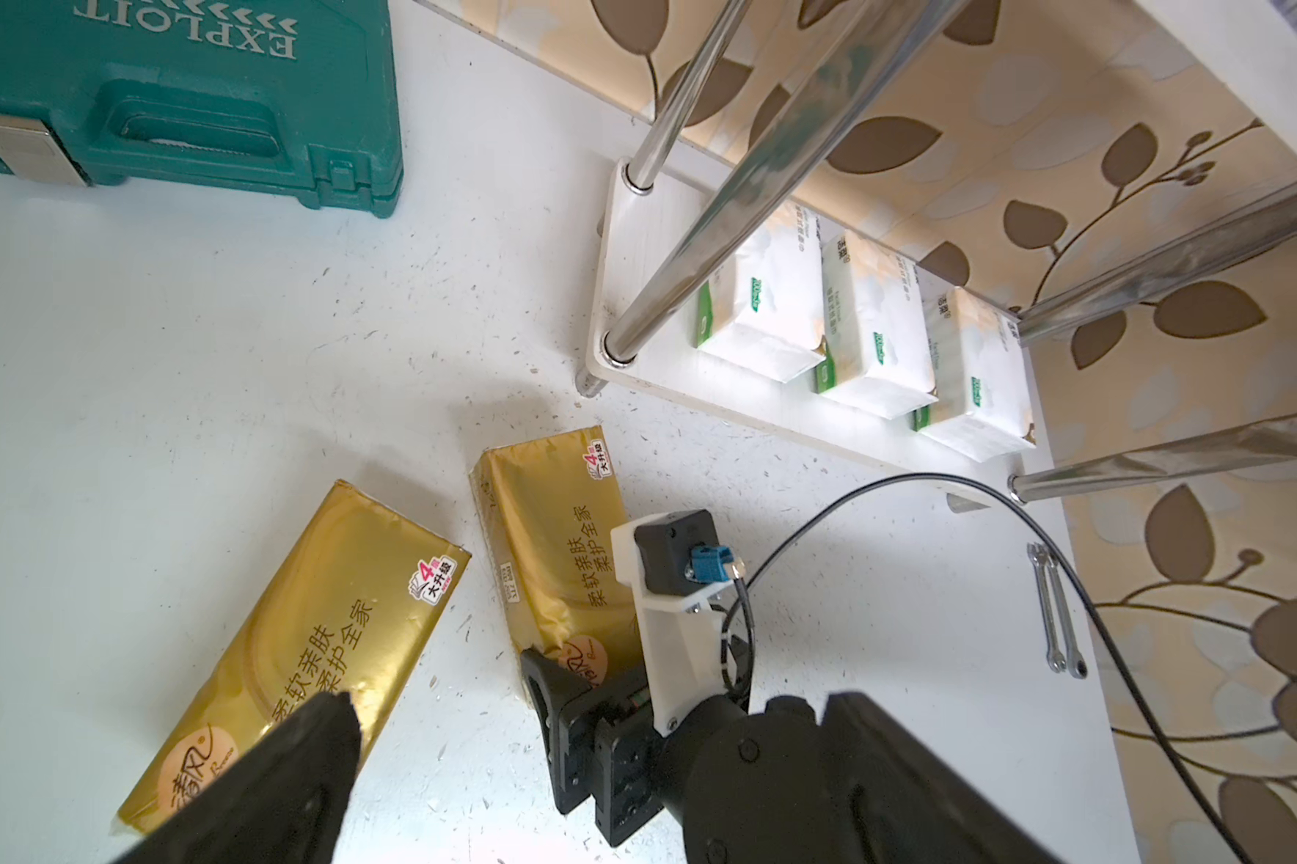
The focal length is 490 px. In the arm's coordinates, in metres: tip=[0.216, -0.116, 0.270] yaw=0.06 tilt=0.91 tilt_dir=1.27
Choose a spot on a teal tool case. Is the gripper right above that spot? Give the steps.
Teal tool case: at (243, 96)
Going straight down, the gripper lands at: (425, 661)
Error right in the picture ≈ -0.159 m
Error up in the picture ≈ 0.325 m
Picture right, in the arm's axes = (cos(yaw), sin(yaw)) = (cos(0.06), sin(0.06)) = (0.998, 0.060)
Picture up, in the arm's axes = (-sin(yaw), cos(yaw)) = (-0.060, 0.998)
Move = error right * picture right + error up * picture up = -0.159 * (0.998, 0.060) + 0.325 * (-0.060, 0.998) = (-0.178, 0.315) m
Target = tip + move = (0.216, -0.116) + (-0.178, 0.315) = (0.038, 0.199) m
Length of the move = sqrt((-0.178)^2 + 0.315^2) = 0.362 m
Lined up (within 0.02 m)? 0.362 >= 0.02, so no
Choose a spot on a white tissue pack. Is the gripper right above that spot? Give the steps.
White tissue pack: at (874, 374)
Going straight down, the gripper lands at: (425, 661)
Error right in the picture ≈ 0.303 m
Error up in the picture ≈ 0.195 m
Picture right, in the arm's axes = (cos(yaw), sin(yaw)) = (cos(0.06), sin(0.06)) = (0.998, 0.060)
Picture up, in the arm's axes = (-sin(yaw), cos(yaw)) = (-0.060, 0.998)
Move = error right * picture right + error up * picture up = 0.303 * (0.998, 0.060) + 0.195 * (-0.060, 0.998) = (0.291, 0.213) m
Target = tip + move = (0.216, -0.116) + (0.291, 0.213) = (0.507, 0.097) m
Length of the move = sqrt(0.291^2 + 0.213^2) = 0.361 m
Lined up (within 0.02 m)? 0.361 >= 0.02, so no
